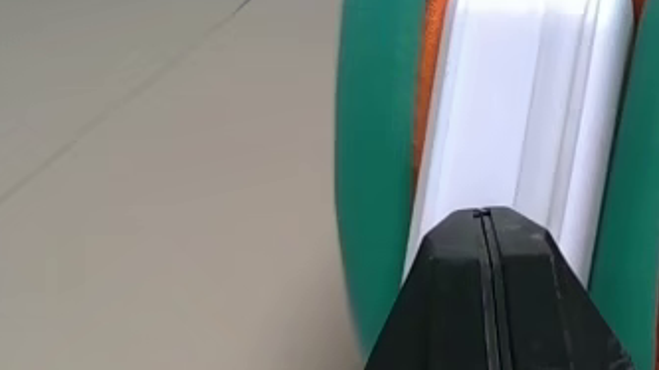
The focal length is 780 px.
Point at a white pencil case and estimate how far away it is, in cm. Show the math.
Pixel: (519, 105)
Opposite edges: (432, 102), (611, 134)
Apparent size = √((611 − 432)² + (134 − 102)²) = 182 px
True size ≈ 3.2 cm
Depth = focal length × true size / apparent size = 780 × 3.2 / 182 = 13.7 cm
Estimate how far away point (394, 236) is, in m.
0.159
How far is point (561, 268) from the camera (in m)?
0.099
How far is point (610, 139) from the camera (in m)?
0.138
